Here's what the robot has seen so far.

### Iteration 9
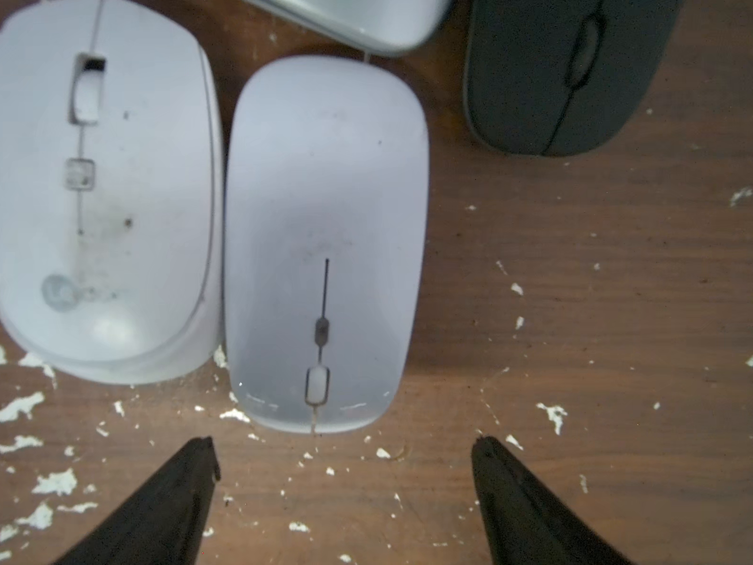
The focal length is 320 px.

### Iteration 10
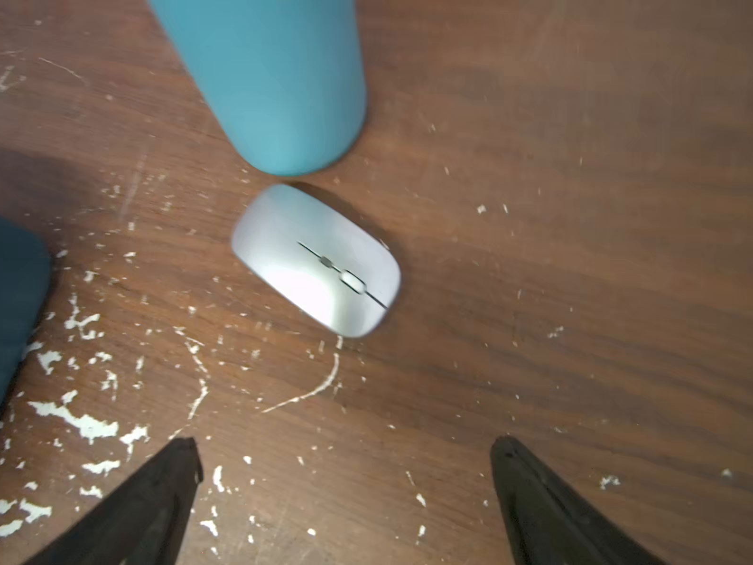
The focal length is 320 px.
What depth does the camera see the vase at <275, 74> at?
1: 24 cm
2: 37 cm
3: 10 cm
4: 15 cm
4
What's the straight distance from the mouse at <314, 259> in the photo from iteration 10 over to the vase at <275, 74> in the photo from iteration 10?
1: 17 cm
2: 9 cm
2
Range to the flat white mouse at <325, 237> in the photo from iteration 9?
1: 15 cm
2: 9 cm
2
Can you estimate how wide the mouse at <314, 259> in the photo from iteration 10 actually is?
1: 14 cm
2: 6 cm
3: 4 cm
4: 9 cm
2
